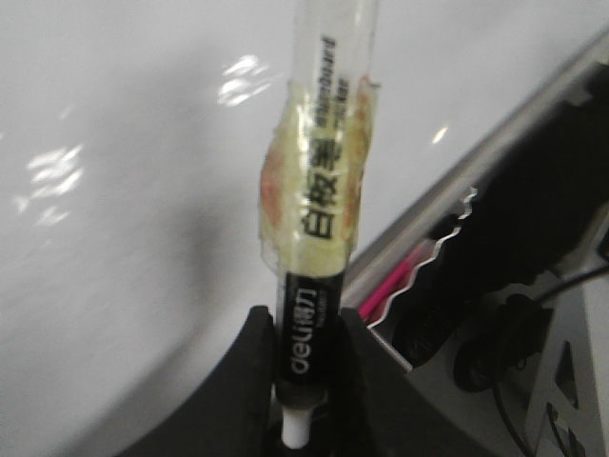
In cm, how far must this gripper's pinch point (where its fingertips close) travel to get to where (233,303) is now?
6.5

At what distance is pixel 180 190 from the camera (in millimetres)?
159

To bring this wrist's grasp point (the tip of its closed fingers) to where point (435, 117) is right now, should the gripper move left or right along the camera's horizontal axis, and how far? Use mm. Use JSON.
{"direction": "right", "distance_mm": 65}

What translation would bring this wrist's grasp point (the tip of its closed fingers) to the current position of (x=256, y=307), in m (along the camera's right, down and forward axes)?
(-0.011, -0.010, -0.004)

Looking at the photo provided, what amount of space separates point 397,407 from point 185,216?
10.7cm

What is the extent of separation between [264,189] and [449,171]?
0.174 m

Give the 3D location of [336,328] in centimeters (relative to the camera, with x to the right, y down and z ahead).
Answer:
(0.7, 2.6, 10.1)

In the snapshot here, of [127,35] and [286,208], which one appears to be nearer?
[286,208]

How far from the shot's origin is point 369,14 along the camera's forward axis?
0.269 feet

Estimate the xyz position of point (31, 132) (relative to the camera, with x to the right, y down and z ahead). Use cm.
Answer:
(-7.5, -2.1, 13.0)

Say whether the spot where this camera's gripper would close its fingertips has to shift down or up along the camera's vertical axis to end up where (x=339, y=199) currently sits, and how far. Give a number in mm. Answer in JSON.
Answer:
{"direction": "up", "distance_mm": 35}

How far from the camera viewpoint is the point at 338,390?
0.306 feet

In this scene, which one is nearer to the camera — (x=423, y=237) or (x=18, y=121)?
(x=18, y=121)

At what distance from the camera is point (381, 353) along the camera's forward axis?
3.57 inches

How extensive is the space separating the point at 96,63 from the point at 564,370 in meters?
0.461

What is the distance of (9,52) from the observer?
0.405 feet

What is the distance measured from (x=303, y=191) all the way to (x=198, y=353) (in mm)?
106

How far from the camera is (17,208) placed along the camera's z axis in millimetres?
130

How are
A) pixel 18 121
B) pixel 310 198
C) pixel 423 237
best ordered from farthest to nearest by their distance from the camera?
pixel 423 237 → pixel 18 121 → pixel 310 198

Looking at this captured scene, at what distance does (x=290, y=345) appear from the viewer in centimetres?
9.7

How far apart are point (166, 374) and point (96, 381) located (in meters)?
0.022

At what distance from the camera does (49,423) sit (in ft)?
0.466

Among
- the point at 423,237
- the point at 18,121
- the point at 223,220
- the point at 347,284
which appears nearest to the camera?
the point at 18,121

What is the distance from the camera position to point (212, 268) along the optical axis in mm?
170

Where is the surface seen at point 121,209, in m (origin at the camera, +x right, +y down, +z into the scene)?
(-0.057, 0.000, 0.147)

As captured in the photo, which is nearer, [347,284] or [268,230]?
[268,230]

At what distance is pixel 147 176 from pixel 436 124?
147 mm
